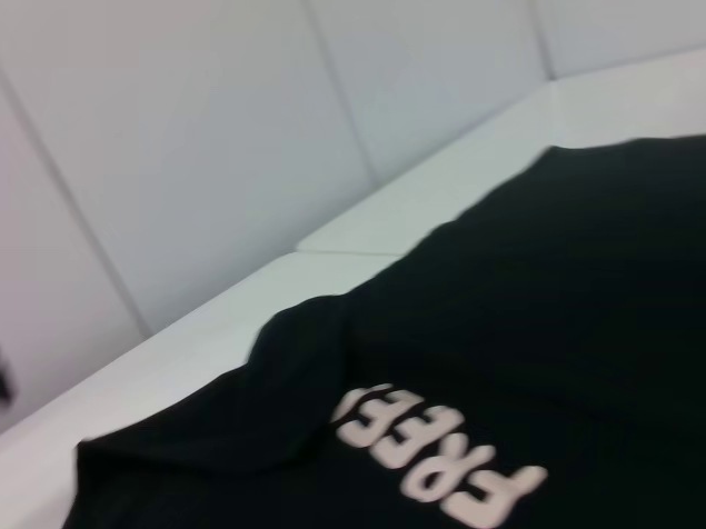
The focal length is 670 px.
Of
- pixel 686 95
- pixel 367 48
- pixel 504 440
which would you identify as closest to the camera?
pixel 504 440

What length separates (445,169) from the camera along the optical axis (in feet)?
3.127

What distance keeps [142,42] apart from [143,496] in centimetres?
58.4

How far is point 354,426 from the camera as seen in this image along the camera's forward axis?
17.33 inches

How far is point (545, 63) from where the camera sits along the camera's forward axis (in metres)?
1.166

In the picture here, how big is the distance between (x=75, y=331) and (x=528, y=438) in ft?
2.123

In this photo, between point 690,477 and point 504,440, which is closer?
point 690,477

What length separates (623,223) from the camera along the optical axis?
53.3cm

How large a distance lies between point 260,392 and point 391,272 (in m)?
0.187

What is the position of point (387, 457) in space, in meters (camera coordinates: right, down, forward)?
(0.020, 0.114, 0.397)

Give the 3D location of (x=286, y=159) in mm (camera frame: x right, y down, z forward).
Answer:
(-95, -150, 963)

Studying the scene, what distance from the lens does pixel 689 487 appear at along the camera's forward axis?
280 mm

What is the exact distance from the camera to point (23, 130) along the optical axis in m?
0.782

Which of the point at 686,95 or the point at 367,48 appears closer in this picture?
the point at 686,95

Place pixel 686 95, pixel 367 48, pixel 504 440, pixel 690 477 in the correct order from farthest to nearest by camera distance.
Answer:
1. pixel 367 48
2. pixel 686 95
3. pixel 504 440
4. pixel 690 477

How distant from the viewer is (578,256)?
0.519 m

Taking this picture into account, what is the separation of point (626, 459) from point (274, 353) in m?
0.285

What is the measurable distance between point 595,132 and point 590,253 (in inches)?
13.51

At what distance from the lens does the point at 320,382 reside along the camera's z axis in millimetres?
488

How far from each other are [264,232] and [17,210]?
311 mm

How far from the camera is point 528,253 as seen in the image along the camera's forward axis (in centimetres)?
56.0

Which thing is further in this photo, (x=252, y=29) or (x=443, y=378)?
(x=252, y=29)

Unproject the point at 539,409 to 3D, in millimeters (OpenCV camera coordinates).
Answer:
(103, 80, 373)
